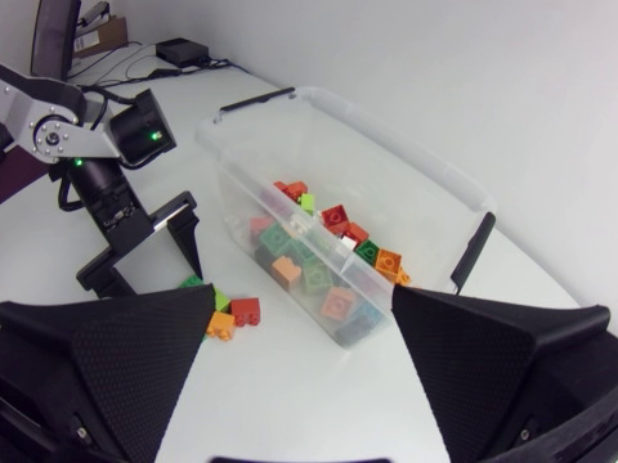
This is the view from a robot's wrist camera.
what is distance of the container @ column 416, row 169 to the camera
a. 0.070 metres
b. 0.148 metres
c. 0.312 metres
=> c.
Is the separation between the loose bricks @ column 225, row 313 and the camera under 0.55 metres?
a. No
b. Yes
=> b.
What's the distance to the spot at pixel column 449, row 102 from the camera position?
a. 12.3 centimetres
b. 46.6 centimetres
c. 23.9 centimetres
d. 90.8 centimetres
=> b.
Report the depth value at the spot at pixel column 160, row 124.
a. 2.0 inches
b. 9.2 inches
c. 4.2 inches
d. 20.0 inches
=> b.
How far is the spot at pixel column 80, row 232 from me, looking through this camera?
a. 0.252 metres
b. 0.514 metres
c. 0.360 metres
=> c.
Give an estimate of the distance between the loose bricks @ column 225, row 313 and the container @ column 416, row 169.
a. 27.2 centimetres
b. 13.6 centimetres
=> a.
